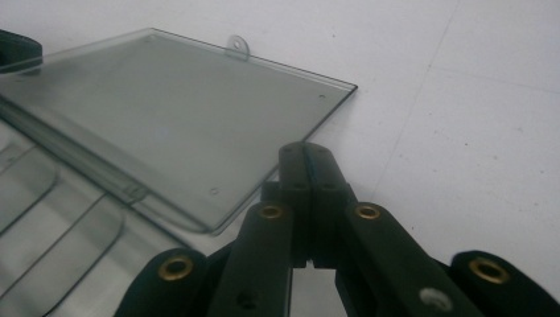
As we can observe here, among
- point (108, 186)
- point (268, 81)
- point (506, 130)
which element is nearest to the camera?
point (108, 186)

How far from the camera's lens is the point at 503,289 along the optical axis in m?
0.049

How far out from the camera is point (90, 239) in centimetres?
13.7

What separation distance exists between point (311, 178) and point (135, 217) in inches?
4.03

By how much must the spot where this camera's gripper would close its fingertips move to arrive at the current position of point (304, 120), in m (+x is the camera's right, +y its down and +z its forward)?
(0.005, -0.028, 0.052)

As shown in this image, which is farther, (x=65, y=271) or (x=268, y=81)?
(x=268, y=81)

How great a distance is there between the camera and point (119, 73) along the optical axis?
0.215 metres

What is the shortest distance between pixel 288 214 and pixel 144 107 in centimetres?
15.7

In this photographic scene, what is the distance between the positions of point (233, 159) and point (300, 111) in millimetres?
48

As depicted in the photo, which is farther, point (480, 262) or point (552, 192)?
point (552, 192)

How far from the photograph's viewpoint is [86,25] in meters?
0.266

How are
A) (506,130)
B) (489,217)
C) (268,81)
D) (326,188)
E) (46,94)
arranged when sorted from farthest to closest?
(46,94) → (268,81) → (506,130) → (489,217) → (326,188)

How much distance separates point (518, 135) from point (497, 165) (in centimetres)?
2.4

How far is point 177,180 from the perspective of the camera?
5.93 inches

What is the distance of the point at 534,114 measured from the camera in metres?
0.148

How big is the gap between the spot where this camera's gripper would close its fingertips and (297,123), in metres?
0.057

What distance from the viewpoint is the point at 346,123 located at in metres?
0.159

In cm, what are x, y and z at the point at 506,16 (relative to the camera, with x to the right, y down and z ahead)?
(15.7, -9.8, 19.7)

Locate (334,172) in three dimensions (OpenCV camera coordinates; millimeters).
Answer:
(16, 4, 83)

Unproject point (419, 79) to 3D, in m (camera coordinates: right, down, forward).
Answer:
(0.084, -0.047, 0.172)

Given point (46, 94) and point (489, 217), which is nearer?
point (489, 217)

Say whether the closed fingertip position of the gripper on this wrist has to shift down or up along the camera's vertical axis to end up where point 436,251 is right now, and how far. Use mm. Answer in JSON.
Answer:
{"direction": "down", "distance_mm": 31}

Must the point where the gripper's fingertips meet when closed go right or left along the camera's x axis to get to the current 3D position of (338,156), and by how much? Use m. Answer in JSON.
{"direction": "right", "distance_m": 0.021}

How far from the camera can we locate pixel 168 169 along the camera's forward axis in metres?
0.156

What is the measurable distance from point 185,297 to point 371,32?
0.210 m

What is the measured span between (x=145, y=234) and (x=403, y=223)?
0.117 metres

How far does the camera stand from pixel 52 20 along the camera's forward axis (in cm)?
28.0
